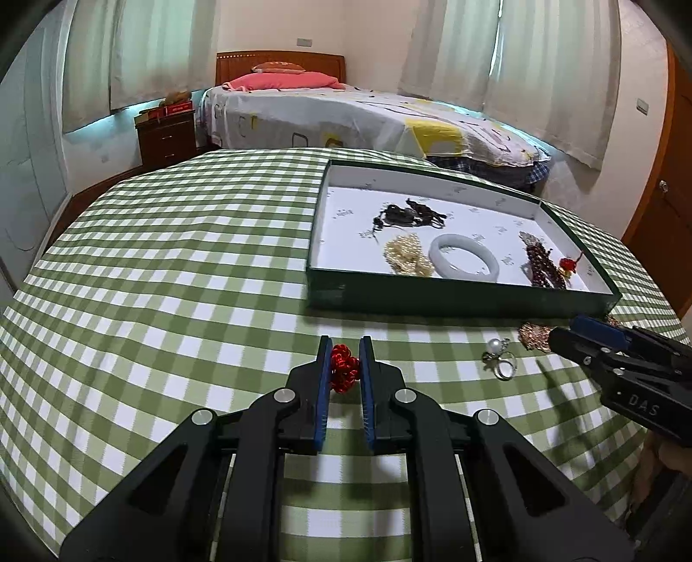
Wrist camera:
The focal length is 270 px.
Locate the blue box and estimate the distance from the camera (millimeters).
no blue box visible
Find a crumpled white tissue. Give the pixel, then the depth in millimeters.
not in the image
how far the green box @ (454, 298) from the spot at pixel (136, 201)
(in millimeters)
around 400mm
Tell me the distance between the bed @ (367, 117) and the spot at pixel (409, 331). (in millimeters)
around 566mm
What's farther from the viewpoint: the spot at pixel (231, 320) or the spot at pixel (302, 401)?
the spot at pixel (231, 320)
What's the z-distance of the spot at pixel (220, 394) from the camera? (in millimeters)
around 122mm
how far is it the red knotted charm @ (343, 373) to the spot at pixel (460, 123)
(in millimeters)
around 1042mm
